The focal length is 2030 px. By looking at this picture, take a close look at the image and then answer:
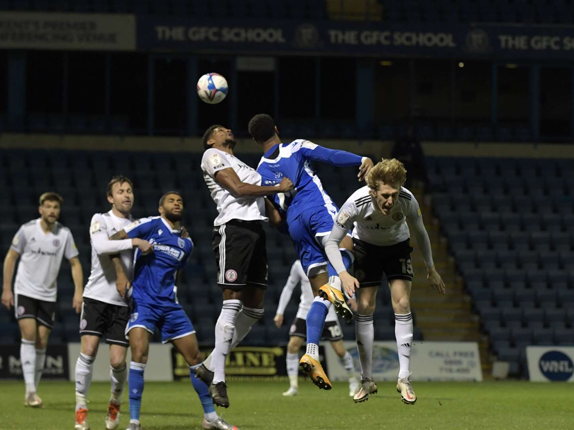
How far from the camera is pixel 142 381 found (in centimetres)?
1909

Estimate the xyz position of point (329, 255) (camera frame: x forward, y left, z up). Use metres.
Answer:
(16.78, -0.35, -0.34)

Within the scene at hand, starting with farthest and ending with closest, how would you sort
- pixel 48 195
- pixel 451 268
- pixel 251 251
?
pixel 451 268
pixel 48 195
pixel 251 251

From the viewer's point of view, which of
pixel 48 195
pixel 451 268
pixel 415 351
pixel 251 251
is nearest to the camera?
pixel 251 251

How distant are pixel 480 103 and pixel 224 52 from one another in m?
9.25

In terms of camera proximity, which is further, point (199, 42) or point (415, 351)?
point (199, 42)

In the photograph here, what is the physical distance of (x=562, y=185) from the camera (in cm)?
5024

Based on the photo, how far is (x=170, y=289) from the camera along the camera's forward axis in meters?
19.2

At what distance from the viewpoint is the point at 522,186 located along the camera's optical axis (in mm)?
49891

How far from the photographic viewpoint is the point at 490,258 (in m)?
45.0

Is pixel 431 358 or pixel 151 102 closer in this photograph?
pixel 431 358

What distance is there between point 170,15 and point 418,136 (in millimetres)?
7467

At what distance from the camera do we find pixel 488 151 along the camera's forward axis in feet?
174

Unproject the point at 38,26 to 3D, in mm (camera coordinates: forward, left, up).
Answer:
(49546, 6058, 4610)

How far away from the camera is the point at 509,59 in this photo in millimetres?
54048

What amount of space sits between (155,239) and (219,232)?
81 centimetres

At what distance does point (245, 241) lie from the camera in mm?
18530

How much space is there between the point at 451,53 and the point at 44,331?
28.2m

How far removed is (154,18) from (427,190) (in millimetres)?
7908

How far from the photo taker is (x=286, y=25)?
50781mm

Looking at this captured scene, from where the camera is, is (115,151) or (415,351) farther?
(115,151)

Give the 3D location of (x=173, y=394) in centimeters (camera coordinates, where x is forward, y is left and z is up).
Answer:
(2989, 166, -265)

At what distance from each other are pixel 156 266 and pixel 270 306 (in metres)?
21.8
